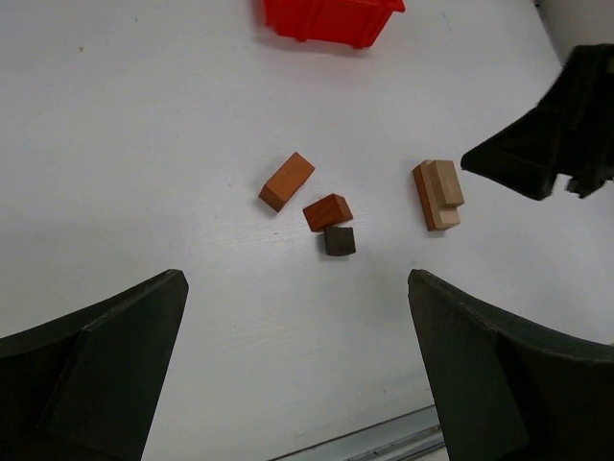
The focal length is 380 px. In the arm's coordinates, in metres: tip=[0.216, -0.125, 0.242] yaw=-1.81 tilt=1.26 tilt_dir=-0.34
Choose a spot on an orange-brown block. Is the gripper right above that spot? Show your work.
Orange-brown block: pixel (295, 172)
Spot straight below the gripper: (225, 333)
Offset right in the picture ≈ 0.057 m
Offset up in the picture ≈ 0.169 m
Picture right, in the arm's axes = (cos(yaw), sin(yaw)) = (cos(-1.81), sin(-1.81)) = (-0.237, -0.972)
Picture up, in the arm's axes = (-sin(yaw), cos(yaw)) = (0.972, -0.237)
Move = offset right * picture right + offset up * picture up = 0.057 * (-0.237, -0.972) + 0.169 * (0.972, -0.237) = (0.151, -0.095) m
New position = tip + move = (0.216, -0.125) + (0.151, -0.095) = (0.367, -0.220) m
Length of the move = sqrt(0.151^2 + (-0.095)^2) = 0.178 m
Lined up (within 0.02 m)? 0.178 >= 0.02, so no
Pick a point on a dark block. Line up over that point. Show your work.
Dark block: pixel (338, 237)
Spot straight below the gripper: (225, 333)
Offset right in the picture ≈ 0.113 m
Offset up in the picture ≈ 0.106 m
Picture right, in the arm's axes = (cos(yaw), sin(yaw)) = (cos(-1.81), sin(-1.81)) = (-0.237, -0.972)
Picture up, in the arm's axes = (-sin(yaw), cos(yaw)) = (0.972, -0.237)
Move = offset right * picture right + offset up * picture up = 0.113 * (-0.237, -0.972) + 0.106 * (0.972, -0.237) = (0.076, -0.135) m
New position = tip + move = (0.216, -0.125) + (0.076, -0.135) = (0.292, -0.260) m
Length of the move = sqrt(0.076^2 + (-0.135)^2) = 0.155 m
Lined up before the move (within 0.02 m)? 0.155 >= 0.02, so no
